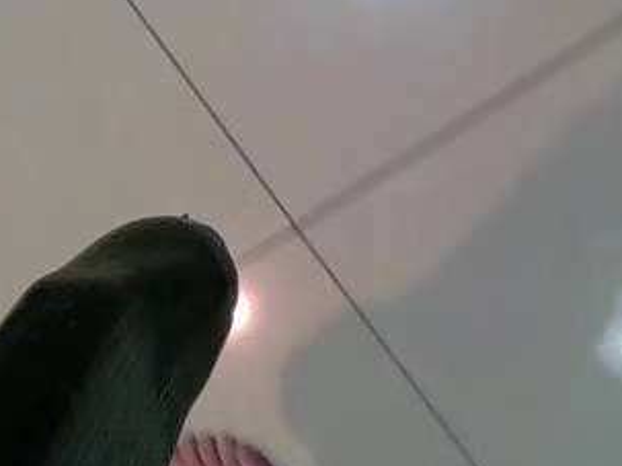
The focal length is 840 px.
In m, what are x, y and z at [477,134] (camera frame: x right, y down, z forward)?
(0.124, -0.073, 0.613)

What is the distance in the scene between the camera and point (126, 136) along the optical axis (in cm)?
69.2

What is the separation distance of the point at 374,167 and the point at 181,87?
0.533ft

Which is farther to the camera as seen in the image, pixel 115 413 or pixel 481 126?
pixel 481 126

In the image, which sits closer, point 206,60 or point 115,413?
point 115,413

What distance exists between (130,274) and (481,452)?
0.685 meters

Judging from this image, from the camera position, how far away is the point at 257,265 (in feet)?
2.279

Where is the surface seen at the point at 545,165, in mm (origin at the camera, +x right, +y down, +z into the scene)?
(174, -50, 607)

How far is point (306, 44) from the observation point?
62.5 cm

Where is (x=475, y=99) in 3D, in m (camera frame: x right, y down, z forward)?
(0.121, -0.099, 0.606)

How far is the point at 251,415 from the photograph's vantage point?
75.5cm

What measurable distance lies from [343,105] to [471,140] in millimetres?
100

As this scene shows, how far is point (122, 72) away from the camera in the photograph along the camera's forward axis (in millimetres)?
670

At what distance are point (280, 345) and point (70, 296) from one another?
647 millimetres

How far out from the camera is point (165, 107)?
673mm

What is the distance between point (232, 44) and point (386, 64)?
119 mm

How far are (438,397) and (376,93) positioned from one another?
26.2 centimetres

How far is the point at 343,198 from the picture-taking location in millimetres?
659

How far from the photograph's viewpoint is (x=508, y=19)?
581mm

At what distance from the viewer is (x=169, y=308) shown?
0.280 ft
